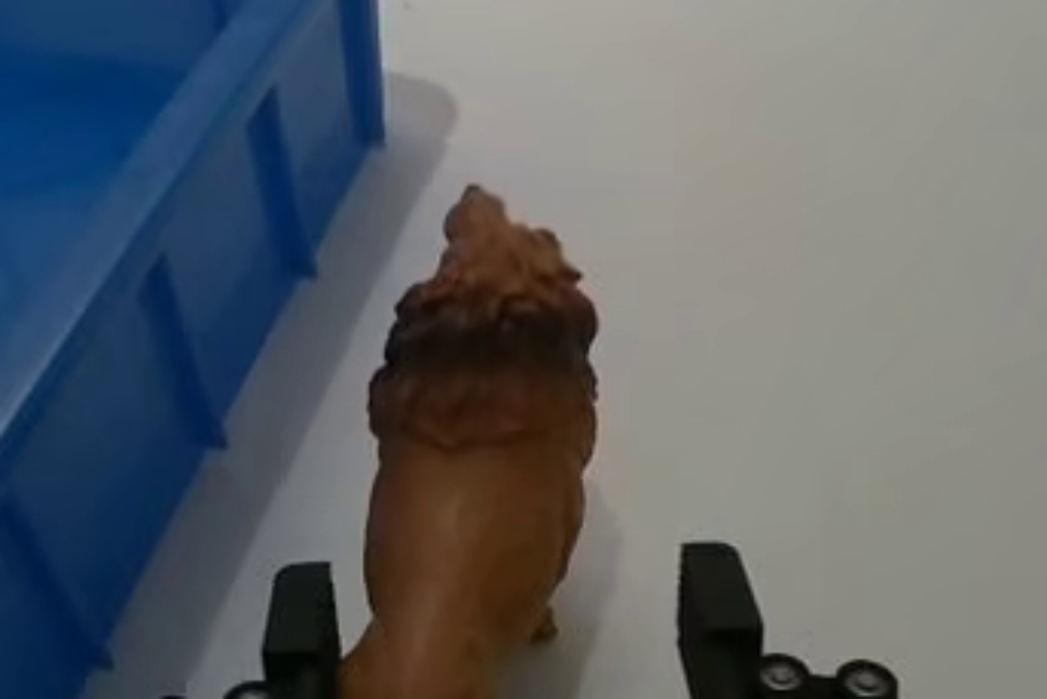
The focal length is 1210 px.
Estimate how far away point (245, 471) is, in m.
0.231
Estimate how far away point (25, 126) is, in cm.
30.0
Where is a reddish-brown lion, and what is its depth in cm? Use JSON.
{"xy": [480, 444], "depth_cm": 16.6}
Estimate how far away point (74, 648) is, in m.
0.193
